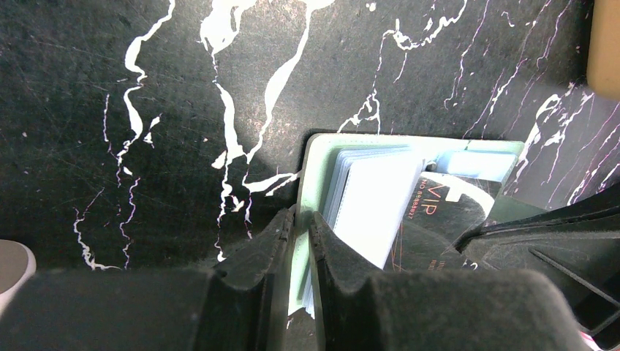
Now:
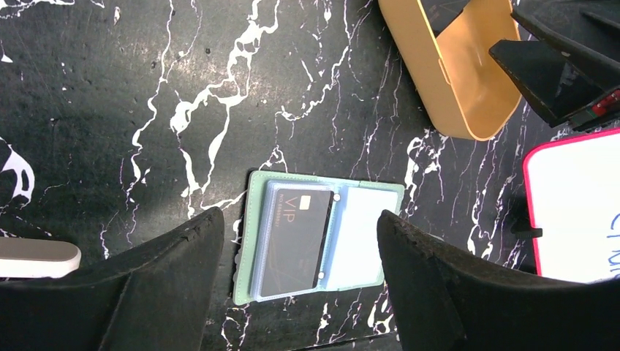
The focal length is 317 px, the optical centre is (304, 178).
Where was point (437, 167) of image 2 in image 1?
[561, 138]
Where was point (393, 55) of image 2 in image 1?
out of view
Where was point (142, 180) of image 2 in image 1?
[145, 138]
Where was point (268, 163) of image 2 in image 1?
[355, 119]
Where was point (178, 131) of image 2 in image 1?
[214, 50]
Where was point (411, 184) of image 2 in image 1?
[524, 160]
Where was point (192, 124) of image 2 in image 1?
[242, 38]
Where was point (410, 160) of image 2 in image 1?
[535, 127]
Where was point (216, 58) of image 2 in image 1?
out of view
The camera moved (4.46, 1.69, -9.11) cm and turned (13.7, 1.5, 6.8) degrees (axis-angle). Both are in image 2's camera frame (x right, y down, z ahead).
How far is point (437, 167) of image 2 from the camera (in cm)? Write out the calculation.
In image 1: (561, 138)
Lens distortion: small
With the camera's turn undone = (561, 138) rotated by (-13.7, -1.5, -6.8) degrees = (543, 185)
Parallax in x = 543 - 437 = 106 px
Pixels from centre = 543 - 304 = 239 px
Depth = (focal length * move right - pixels from centre * move ahead) / parallax = (317 * 4.46 - 239 * (-9.11)) / 106 = (1413.82 - (-2177.29)) / 106 = 3591.11 / 106 = 33.9 cm
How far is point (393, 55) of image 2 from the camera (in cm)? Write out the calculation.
In image 1: out of view, so can't triangulate
Estimated depth: about 27.4 cm
